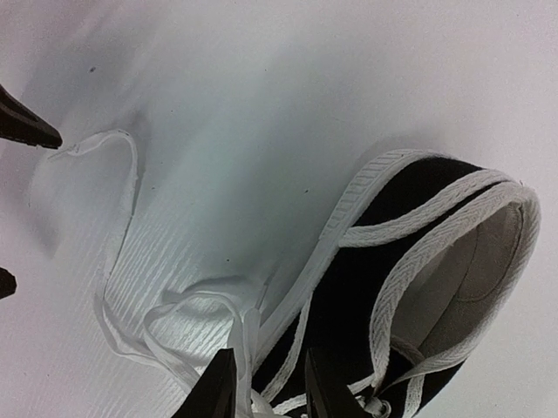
Question: how far away is the surface at [464, 296] from the camera in this shot
Answer in mm. Format: JSON
Answer: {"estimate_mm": 111}

Question: Work out how much farther the surface at [213, 197] lies from the camera than the surface at [380, 197] does. Answer in mm. Format: JSON
Answer: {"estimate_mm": 44}

Question: I'd like the distance from the camera to the surface at [137, 177]. Answer in mm. Format: JSON
Answer: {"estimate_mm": 159}

Question: depth from camera for the surface at [167, 309]
Answer in mm. Format: JSON
Answer: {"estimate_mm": 160}

Question: Distance, the surface at [464, 296] to the surface at [137, 177]? Answer in mm. Format: JSON
Answer: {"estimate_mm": 179}

Question: What is the distance between the camera and the surface at [365, 201]? Answer in mm. Format: JSON
Answer: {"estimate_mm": 121}

Question: Can you estimate how far the surface at [167, 309] is from the surface at [153, 87]? Answer in mm. Format: JSON
Answer: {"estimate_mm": 131}

Question: Checking: how far is the surface at [153, 87] from my camera right now? Answer in mm. Format: JSON
Answer: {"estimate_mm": 159}

